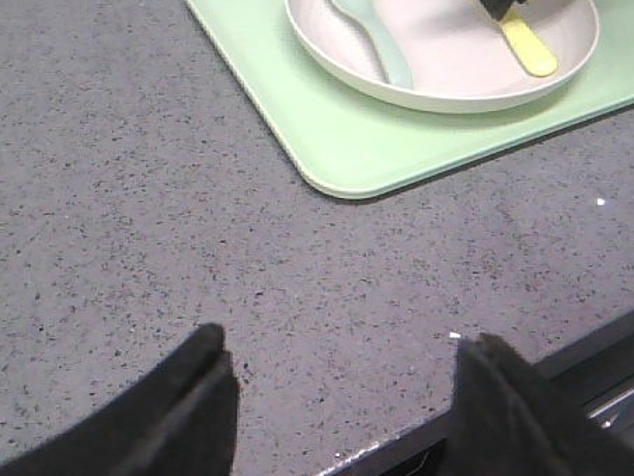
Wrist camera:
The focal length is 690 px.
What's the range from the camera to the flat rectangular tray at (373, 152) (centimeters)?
approx. 42.0 centimeters
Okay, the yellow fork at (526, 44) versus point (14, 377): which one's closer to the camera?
point (14, 377)
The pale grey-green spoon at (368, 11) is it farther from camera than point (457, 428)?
yep
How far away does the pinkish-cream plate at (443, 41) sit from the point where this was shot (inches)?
approx. 19.4 inches
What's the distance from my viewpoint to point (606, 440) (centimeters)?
approx. 8.2 centimeters
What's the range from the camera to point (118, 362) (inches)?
approx. 13.0 inches
